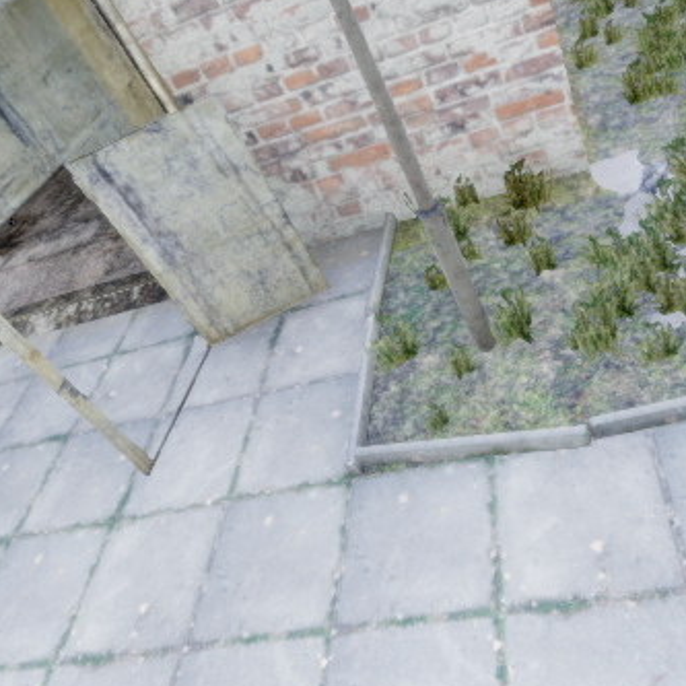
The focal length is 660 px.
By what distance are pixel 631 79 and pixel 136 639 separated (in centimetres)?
640

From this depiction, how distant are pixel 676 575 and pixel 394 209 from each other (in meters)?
4.33

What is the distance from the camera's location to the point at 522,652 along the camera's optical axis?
3.48 metres

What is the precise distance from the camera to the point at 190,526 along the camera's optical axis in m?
5.12

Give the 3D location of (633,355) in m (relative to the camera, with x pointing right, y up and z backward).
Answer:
(1.92, -0.07, -4.16)

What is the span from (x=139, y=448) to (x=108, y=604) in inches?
42.7

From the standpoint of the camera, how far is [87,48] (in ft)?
17.8

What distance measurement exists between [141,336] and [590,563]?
5208 millimetres

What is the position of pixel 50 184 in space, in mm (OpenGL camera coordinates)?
(-5052, 2869, -12080)

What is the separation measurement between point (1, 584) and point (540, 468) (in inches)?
165

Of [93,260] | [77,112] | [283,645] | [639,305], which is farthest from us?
[93,260]

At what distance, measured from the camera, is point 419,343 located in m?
5.22

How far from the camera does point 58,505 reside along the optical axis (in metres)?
5.95

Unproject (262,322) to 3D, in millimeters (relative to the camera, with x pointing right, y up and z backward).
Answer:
(-733, 237, -6522)

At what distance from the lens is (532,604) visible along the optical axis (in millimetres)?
3607

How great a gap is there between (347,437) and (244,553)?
1.02 metres

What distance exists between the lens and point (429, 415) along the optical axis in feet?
15.8

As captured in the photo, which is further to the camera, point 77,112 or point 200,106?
point 77,112

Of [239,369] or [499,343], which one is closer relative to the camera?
[499,343]

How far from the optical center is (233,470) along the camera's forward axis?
17.4 feet

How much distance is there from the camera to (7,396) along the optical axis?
7.59 metres

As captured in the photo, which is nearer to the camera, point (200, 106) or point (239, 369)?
point (200, 106)

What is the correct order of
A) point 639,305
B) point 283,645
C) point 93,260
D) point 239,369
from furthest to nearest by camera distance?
1. point 93,260
2. point 239,369
3. point 639,305
4. point 283,645
